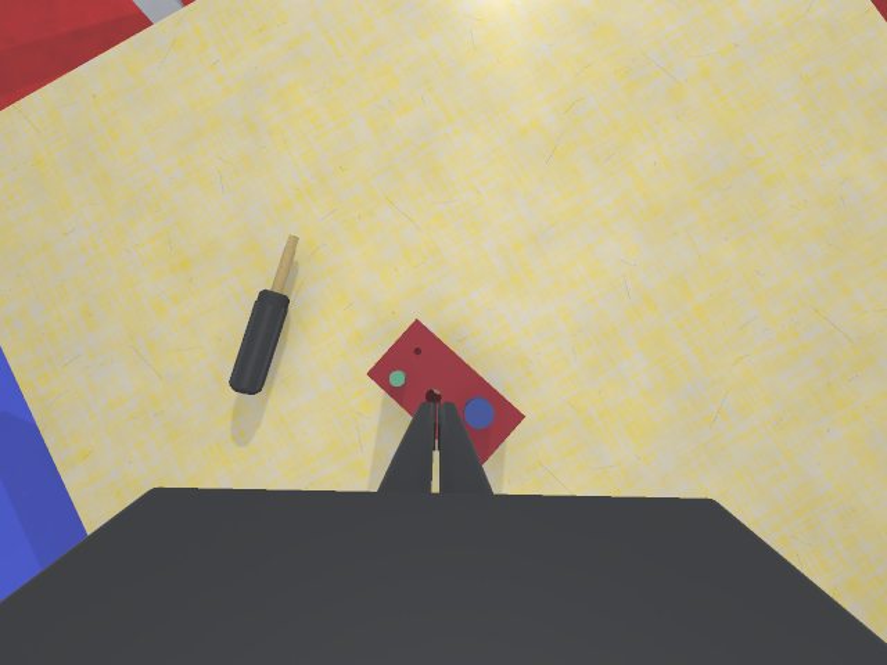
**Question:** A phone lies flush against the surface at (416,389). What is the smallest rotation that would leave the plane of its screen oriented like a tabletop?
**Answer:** ~0 deg

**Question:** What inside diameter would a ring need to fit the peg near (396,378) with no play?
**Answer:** ~1 centimetre

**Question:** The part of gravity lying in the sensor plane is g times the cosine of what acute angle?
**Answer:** ~86 deg

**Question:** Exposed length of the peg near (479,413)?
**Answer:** ~1 centimetre

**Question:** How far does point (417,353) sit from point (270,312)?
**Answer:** ~12 centimetres

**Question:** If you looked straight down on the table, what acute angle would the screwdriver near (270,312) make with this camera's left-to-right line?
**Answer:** ~74 deg

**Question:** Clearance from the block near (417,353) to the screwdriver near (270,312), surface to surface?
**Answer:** ~8 centimetres

